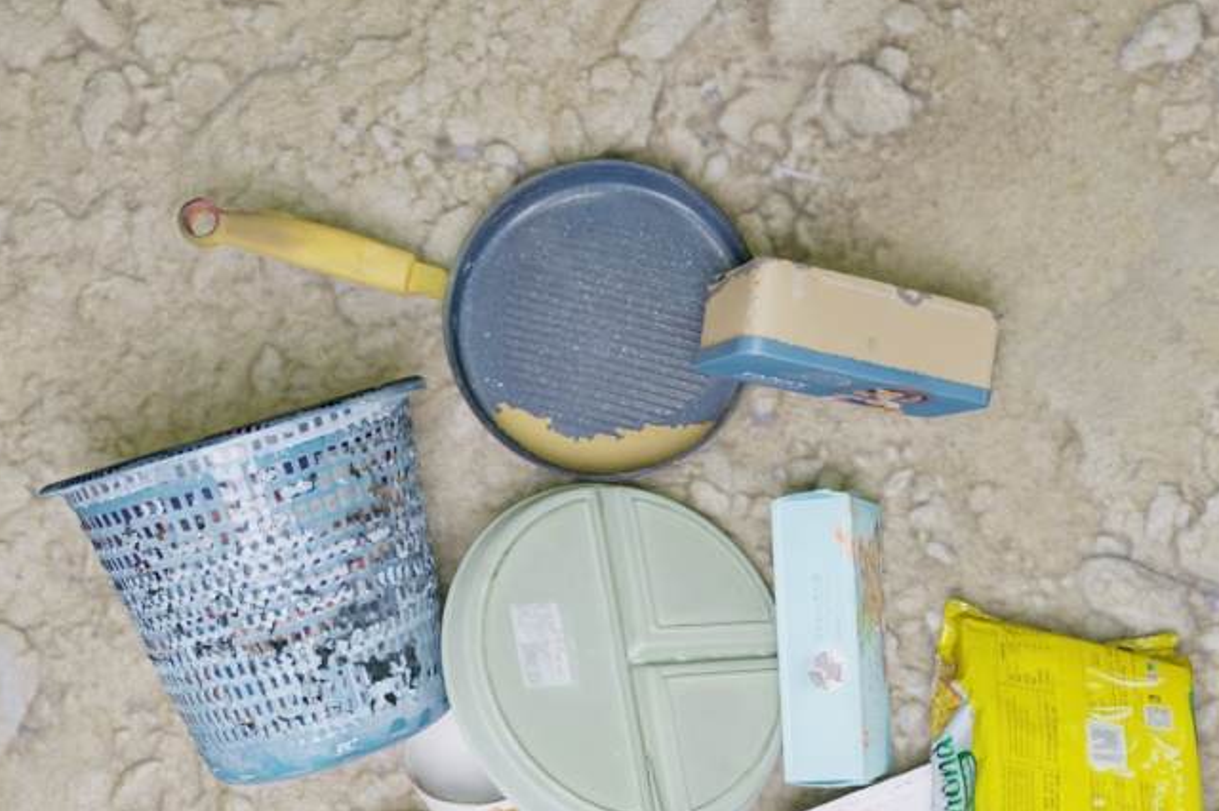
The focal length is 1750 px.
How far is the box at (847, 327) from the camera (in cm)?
103.1
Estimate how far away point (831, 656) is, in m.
1.028
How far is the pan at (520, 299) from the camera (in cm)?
106.7
